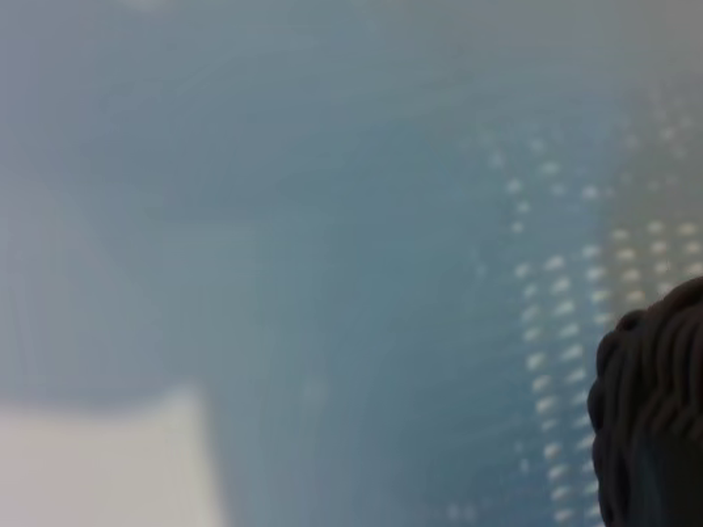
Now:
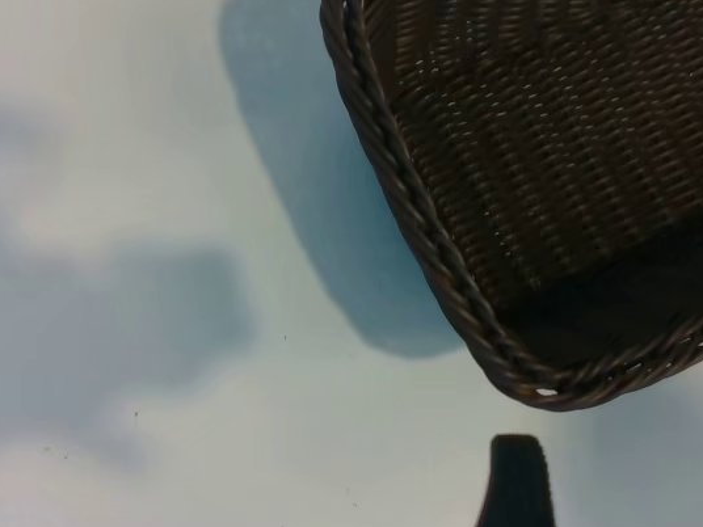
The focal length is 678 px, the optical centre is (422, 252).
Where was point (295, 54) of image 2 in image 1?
[355, 41]
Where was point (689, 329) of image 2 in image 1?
out of view
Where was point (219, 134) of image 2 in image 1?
[106, 211]
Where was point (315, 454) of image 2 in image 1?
out of view
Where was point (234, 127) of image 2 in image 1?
[151, 200]
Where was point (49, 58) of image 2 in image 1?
out of view
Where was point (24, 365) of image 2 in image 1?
out of view
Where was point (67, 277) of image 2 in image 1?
out of view
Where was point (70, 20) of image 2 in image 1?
out of view
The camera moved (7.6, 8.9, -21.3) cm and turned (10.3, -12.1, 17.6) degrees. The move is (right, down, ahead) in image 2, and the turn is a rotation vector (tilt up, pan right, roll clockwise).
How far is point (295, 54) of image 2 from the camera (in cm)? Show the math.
Same point in image 1: (355, 41)
Lens distortion: small
Corrected for the turn = (355, 41) rotated by (-10.3, 12.1, -17.6) degrees = (457, 176)
Shift in x = 457 − 295 = 162 px
Pixels from centre = 457 − 422 = 35 px
Depth = (focal length × move right − pixels from centre × move ahead) / shift = (678 × 7.6 − 35 × (-21.3)) / 162 = (5152.8 − (-745.5)) / 162 = 5898.3 / 162 = 36.4 cm
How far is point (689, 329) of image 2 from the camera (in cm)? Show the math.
Same point in image 1: out of view, so can't triangulate
Depth by eye ≈ 25.4 cm
